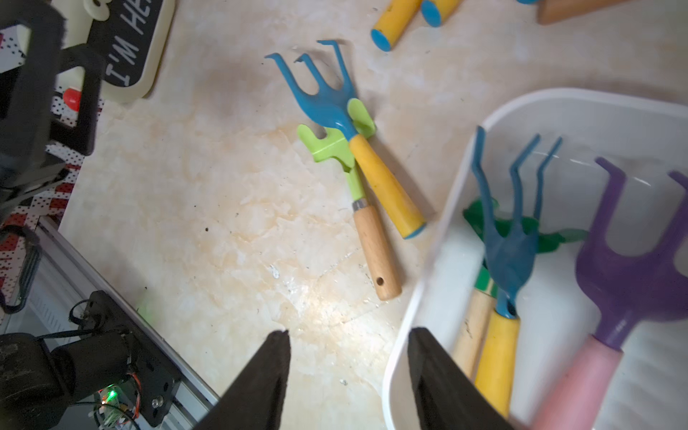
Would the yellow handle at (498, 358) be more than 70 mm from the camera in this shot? Yes.
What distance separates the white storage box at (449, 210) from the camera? The depth is 159 mm.
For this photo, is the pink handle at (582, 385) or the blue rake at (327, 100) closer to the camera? The pink handle, by the look of it.
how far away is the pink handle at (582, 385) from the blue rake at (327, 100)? Estimated: 281 mm.
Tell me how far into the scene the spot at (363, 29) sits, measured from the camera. It's roughly 263 mm from the lens.
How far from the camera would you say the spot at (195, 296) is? It's 307 mm away.
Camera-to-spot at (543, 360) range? About 188 mm from the camera.
